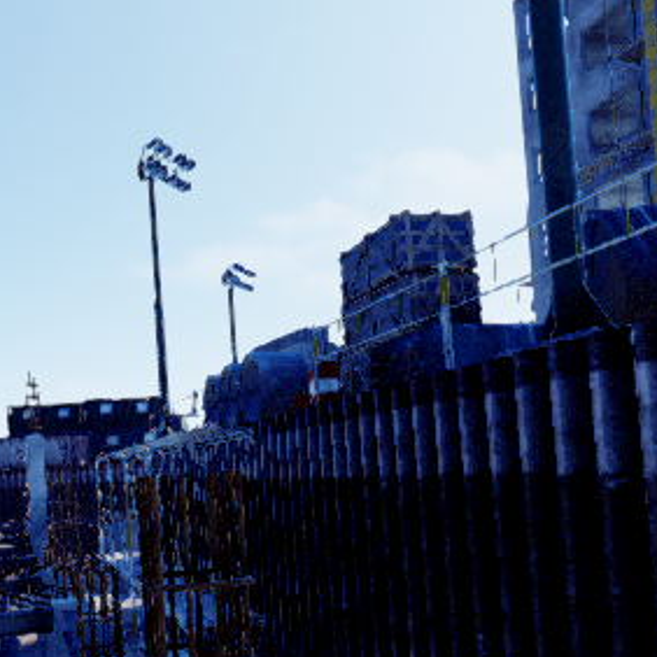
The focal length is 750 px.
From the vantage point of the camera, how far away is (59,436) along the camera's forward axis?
5165 cm

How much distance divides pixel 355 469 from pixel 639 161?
32547 mm

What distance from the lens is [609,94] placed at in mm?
41708

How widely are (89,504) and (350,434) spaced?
1685 inches

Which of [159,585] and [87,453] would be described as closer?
[159,585]

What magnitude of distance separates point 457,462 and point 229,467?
29.9 ft

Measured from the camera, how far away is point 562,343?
7.67 meters

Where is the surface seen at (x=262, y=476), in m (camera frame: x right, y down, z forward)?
(-1.44, 3.17, 15.44)

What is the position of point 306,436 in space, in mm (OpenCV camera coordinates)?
(-464, 1998, 13337)

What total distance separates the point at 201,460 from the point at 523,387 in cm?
1286

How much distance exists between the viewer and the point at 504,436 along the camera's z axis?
8.40m

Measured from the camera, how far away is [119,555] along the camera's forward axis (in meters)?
27.6

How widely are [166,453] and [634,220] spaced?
14.8m

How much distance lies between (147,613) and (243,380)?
1449cm

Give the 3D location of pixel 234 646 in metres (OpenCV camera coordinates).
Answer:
(-0.50, 1.72, 3.80)

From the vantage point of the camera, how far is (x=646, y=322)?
6.79 meters

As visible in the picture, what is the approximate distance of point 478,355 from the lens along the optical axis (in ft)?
39.1

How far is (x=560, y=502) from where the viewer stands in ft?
24.6

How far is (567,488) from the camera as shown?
745 centimetres
